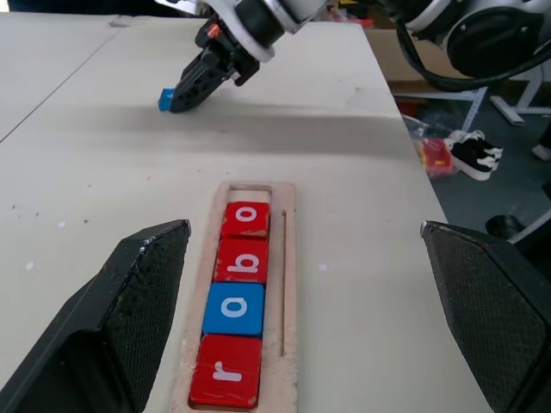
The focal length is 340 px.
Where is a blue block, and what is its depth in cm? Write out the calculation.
Pixel: (234, 313)
Edge pixels: (206, 307), (262, 310)
Size in the image = sqrt((262 - 206)^2 + (310 - 307)^2) = 56 px
Real size: about 3.1 cm
Depth = focal length * real size / size in the image = 340 * 3.1 / 56 = 18.8 cm
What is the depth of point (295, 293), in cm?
19.5
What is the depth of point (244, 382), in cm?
15.7
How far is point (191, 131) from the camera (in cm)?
31.9
